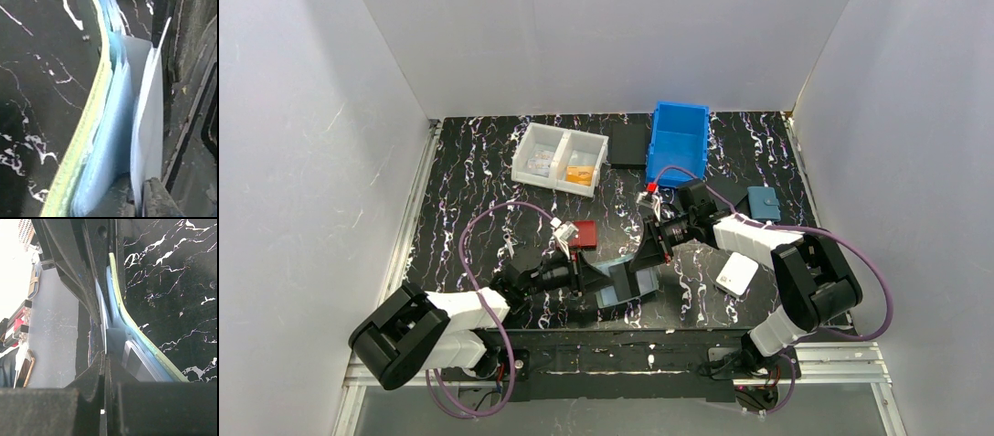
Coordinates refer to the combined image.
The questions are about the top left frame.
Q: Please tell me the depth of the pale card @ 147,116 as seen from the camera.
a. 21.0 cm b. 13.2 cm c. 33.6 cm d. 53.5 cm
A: b.
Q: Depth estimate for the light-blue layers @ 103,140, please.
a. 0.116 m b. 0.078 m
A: a.
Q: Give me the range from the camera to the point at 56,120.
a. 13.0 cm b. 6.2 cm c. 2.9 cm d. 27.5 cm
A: d.
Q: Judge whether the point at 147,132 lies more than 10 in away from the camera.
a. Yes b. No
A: b.
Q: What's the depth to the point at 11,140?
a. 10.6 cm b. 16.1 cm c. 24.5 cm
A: c.
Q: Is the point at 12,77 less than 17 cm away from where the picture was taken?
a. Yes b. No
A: b.
